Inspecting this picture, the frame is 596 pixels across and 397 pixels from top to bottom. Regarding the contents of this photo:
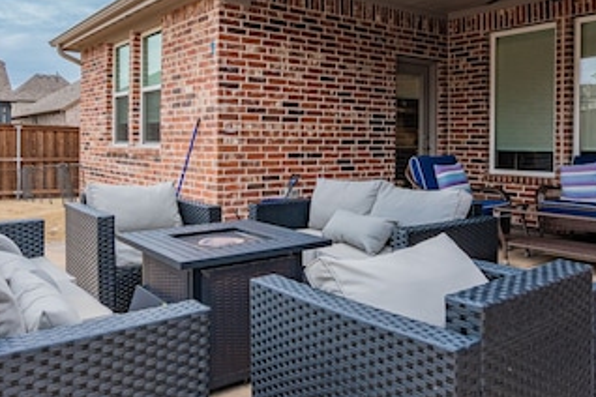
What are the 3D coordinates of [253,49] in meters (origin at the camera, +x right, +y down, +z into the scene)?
(-0.43, -1.45, 5.16)

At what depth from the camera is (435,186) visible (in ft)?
18.7

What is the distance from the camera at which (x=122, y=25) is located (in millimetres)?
6674

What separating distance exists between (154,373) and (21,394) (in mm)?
289

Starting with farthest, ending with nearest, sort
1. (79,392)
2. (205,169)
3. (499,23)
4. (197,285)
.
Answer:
(499,23) → (205,169) → (197,285) → (79,392)

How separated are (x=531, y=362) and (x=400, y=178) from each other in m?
5.57

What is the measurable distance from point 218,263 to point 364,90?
160 inches

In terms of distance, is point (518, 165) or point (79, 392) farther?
point (518, 165)

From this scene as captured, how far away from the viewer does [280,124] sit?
5417mm

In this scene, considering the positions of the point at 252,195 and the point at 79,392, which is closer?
the point at 79,392

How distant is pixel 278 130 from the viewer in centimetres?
541

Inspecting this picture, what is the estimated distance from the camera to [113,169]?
761cm

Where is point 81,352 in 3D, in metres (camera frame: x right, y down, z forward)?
(-0.48, 0.33, 1.24)

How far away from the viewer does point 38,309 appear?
4.69 ft

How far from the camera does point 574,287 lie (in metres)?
1.57

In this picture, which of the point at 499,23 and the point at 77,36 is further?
the point at 77,36

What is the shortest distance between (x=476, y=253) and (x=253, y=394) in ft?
7.43

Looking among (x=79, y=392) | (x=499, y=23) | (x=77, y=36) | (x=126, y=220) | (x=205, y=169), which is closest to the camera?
(x=79, y=392)

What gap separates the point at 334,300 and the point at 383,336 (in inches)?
9.2

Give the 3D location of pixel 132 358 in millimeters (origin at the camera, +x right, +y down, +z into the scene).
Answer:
(-384, 364, 1310)

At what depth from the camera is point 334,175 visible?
19.3 feet

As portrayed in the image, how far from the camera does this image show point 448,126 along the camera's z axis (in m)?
7.05

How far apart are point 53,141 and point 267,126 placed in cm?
807
